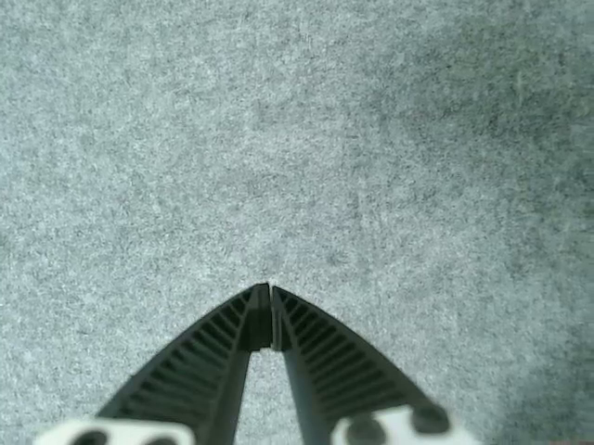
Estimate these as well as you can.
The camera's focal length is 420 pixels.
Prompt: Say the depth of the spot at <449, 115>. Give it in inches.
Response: 9.0 in.

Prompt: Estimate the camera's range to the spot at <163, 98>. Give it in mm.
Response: 264 mm.

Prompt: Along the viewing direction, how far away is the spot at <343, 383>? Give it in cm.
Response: 9.1 cm.

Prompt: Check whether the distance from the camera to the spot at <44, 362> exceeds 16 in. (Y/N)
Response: N.

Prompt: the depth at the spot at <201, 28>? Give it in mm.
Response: 254 mm.

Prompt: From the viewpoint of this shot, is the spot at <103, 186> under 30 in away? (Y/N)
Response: Y.

